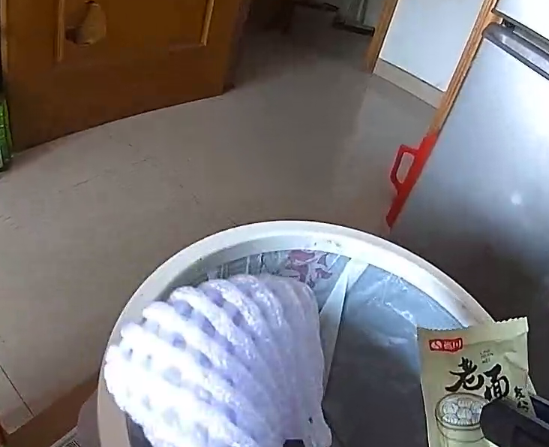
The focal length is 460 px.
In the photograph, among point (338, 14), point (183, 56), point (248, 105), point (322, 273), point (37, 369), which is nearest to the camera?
point (322, 273)

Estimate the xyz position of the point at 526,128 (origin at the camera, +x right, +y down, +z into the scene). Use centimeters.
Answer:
(30.5, -13.3, 50.2)

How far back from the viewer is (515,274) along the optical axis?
56.2cm

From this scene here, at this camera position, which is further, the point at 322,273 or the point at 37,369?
the point at 37,369

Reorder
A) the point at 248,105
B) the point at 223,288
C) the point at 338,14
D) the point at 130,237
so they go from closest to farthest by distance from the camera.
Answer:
1. the point at 223,288
2. the point at 130,237
3. the point at 248,105
4. the point at 338,14

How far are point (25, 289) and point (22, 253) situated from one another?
0.100m

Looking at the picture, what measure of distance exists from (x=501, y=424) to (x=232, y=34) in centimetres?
150.4

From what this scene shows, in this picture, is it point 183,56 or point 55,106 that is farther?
point 183,56

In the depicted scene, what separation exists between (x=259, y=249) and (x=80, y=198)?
2.795 ft

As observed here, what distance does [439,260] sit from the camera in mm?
650

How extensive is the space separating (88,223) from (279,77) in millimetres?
1220

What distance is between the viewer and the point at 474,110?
54.8cm

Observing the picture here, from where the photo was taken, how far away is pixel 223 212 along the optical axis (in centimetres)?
109.6

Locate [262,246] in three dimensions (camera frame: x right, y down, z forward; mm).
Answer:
(-7, 14, 279)

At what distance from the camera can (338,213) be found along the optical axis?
122.5cm

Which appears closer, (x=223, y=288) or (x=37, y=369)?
(x=223, y=288)

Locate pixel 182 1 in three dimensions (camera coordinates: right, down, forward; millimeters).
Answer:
(-246, -665, 1234)

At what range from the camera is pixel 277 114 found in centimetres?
160.3

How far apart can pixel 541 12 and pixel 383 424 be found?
1.614ft

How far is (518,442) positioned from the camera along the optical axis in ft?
0.477

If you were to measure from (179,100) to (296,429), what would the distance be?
1.452 meters

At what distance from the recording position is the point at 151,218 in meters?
1.013

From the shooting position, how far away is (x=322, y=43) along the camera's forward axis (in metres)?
2.638
